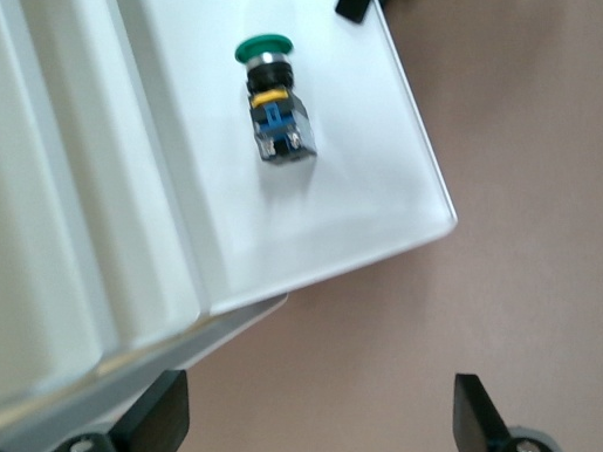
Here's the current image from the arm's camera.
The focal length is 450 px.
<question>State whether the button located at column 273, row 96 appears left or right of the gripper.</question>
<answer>left</answer>
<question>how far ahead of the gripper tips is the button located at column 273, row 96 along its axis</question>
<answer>5.5 in</answer>
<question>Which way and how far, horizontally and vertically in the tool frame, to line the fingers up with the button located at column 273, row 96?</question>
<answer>left: 1.6 in / up: 4.8 in</answer>
